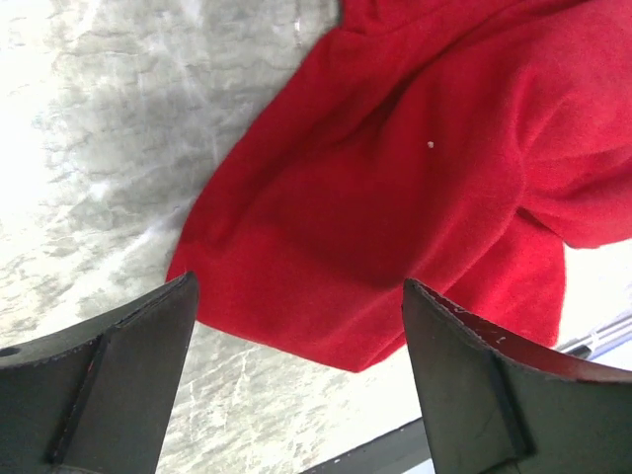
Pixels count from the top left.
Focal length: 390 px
greater camera distance (the spot at pixel (256, 367), the spot at pixel (490, 314)):
The spot at pixel (256, 367)
the spot at pixel (327, 388) depth estimate:
30 centimetres
range to the spot at pixel (613, 236):
21 centimetres
